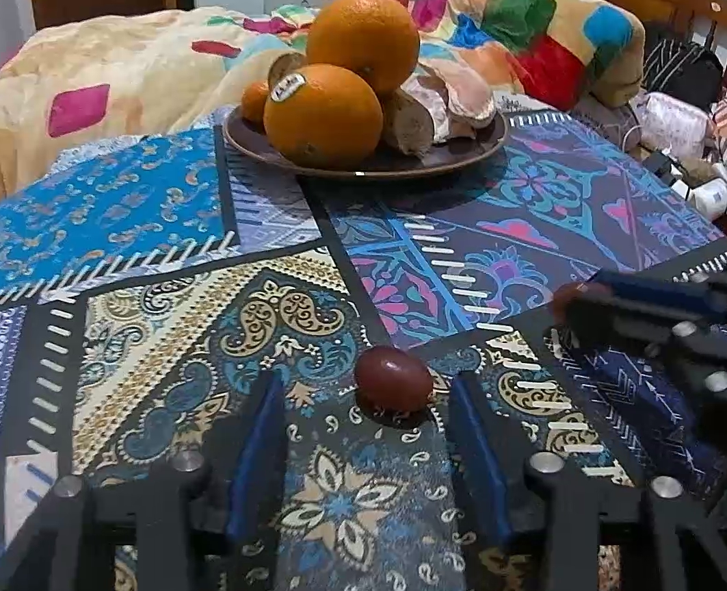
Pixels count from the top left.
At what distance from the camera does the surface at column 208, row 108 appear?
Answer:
That's 42.9 cm.
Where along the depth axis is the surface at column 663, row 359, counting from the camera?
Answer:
It's 10.4 cm away.
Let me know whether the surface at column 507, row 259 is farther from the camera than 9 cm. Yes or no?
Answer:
yes
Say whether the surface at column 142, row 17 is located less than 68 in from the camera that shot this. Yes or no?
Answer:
yes
